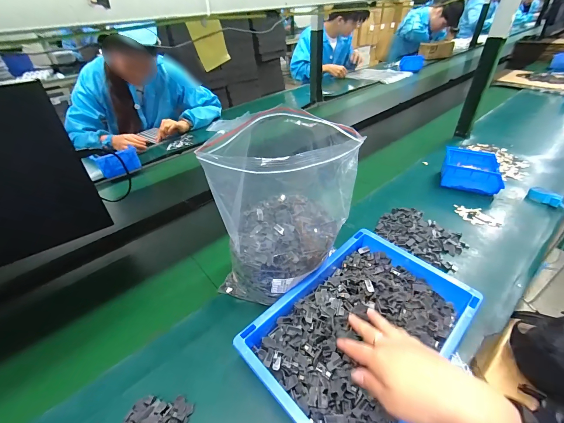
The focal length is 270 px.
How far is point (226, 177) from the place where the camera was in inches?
14.30

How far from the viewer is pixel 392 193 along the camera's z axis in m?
0.721

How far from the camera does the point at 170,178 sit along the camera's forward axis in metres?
0.974

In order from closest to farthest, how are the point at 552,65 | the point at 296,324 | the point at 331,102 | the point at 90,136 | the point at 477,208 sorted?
the point at 296,324 → the point at 477,208 → the point at 90,136 → the point at 331,102 → the point at 552,65

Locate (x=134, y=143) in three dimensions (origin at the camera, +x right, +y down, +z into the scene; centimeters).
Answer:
(-57.0, -26.2, 104.3)

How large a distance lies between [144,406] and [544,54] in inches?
108.81

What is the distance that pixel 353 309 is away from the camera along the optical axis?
413mm

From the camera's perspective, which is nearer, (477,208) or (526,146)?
(477,208)

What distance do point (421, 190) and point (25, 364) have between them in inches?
35.55

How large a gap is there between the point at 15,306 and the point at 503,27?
1367 millimetres

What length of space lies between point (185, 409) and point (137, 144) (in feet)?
3.172

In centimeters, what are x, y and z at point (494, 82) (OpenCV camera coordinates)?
(114.1, -69.4, 144.7)

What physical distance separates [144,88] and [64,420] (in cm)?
118.8

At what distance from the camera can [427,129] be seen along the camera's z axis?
1.042 metres

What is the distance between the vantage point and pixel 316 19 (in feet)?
3.864

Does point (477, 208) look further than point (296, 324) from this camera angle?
Yes

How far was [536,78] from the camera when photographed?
1476mm

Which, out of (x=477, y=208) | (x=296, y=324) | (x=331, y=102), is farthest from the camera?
(x=331, y=102)

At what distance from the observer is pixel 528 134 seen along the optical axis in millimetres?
1479

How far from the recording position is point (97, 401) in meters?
0.364

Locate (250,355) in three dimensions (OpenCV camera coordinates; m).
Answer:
(-0.039, 0.182, 0.341)

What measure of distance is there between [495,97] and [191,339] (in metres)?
1.845

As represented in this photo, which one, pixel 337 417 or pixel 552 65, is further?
pixel 552 65
